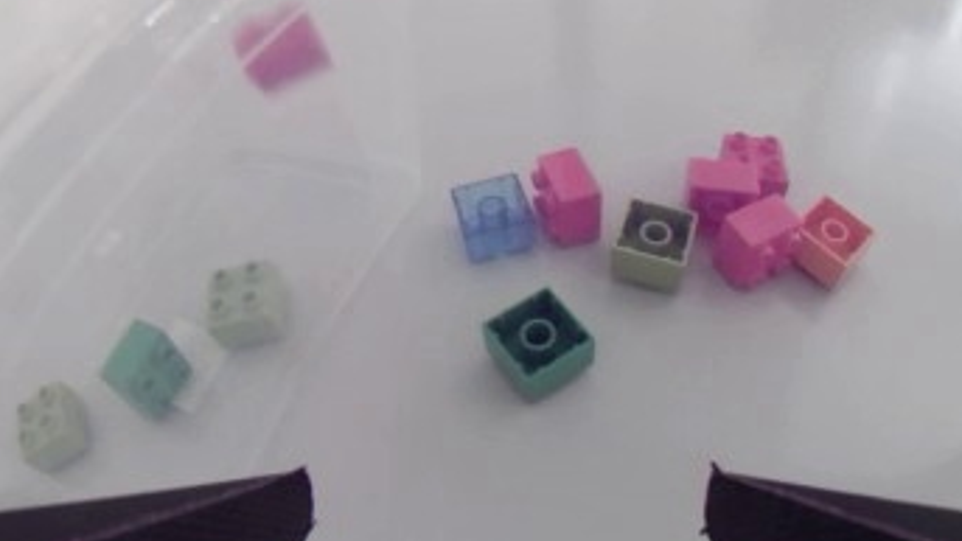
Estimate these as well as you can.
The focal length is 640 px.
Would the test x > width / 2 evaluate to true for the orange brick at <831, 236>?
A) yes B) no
A
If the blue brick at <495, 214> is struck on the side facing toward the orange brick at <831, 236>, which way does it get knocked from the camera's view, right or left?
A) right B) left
B
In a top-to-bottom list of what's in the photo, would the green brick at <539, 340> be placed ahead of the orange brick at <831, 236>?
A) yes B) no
B
